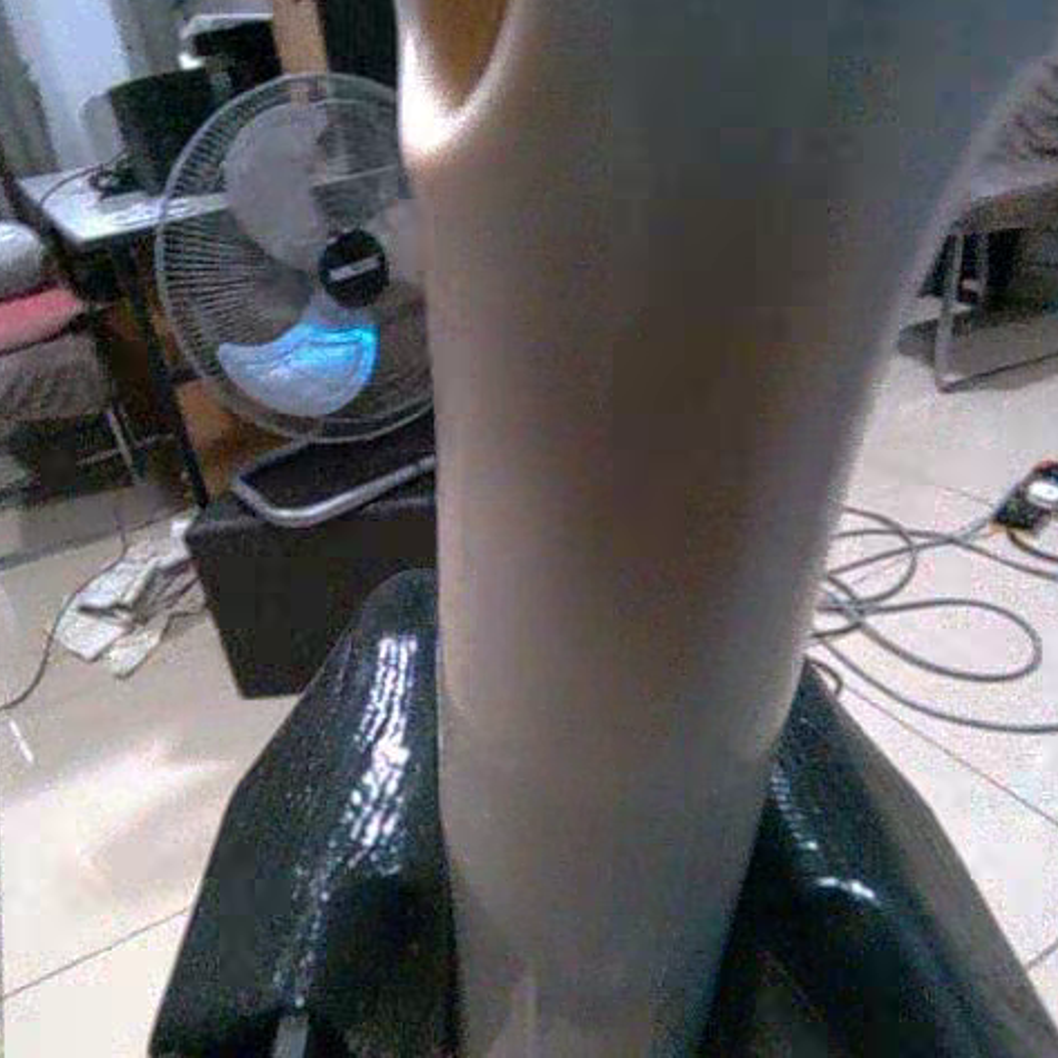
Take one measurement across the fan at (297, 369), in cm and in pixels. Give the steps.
Physical size ≈ 50.1 cm
Opposite edges: (270, 82), (313, 525)
Size in the image = √((313 − 270)² + (525 − 82)²) = 445 px
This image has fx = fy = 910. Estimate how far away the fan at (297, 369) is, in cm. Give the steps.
Depth = focal length × physical size / size in the image = 910 × 50.1 / 445 = 102.5 cm
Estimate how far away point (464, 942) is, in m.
0.059
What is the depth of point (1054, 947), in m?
0.831
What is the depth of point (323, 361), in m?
1.087
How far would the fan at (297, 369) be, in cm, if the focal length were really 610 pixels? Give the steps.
Depth = focal length × physical size / size in the image = 610 × 50.1 / 445 = 68.7 cm
